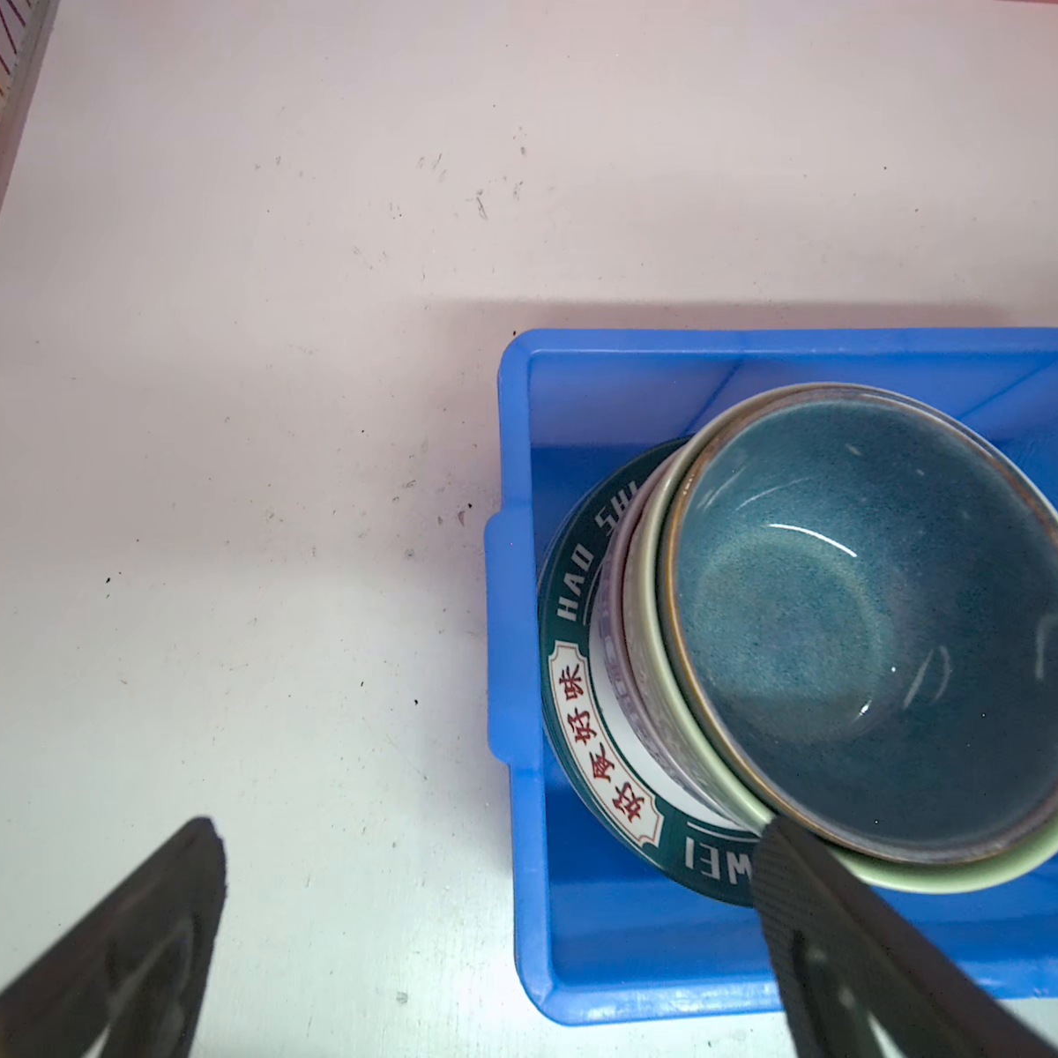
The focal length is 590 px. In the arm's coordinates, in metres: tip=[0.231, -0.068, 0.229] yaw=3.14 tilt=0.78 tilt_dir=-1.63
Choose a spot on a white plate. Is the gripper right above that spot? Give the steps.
White plate: at (569, 596)
Where the gripper would land: (460, 764)
Gap right in the picture ≈ 0.050 m
Gap up in the picture ≈ 0.071 m
Picture right, in the arm's axes = (cos(yaw), sin(yaw)) = (cos(3.14), sin(3.14)) = (-1.000, 0.002)
Picture up, in the arm's axes = (-sin(yaw), cos(yaw)) = (-0.002, -1.000)
Move = gap right · picture right + gap up · picture up = 0.050 · (-1.000, 0.002) + 0.071 · (-0.002, -1.000) = (-0.050, -0.071) m
Target = tip + move = (0.231, -0.068) + (-0.050, -0.071) = (0.181, -0.139) m
Distance to move = √((-0.050)² + (-0.071)²) = 0.087 m
Lined up (within 0.02 m)? 0.087 ≥ 0.02, so no
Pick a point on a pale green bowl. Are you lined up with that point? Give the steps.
Pale green bowl: at (1024, 860)
Where the gripper would land: (460, 764)
Gap right in the picture ≈ 0.157 m
Gap up in the picture ≈ -0.017 m
Picture right, in the arm's axes = (cos(yaw), sin(yaw)) = (cos(3.14), sin(3.14)) = (-1.000, 0.002)
Picture up, in the arm's axes = (-sin(yaw), cos(yaw)) = (-0.002, -1.000)
Move = gap right · picture right + gap up · picture up = 0.157 · (-1.000, 0.002) + (-0.017) · (-0.002, -1.000) = (-0.157, 0.017) m
Target = tip + move = (0.231, -0.068) + (-0.157, 0.017) = (0.074, -0.051) m
Distance to move = √((-0.157)² + 0.017²) = 0.158 m
Lined up (within 0.02 m)? 0.158 ≥ 0.02, so no
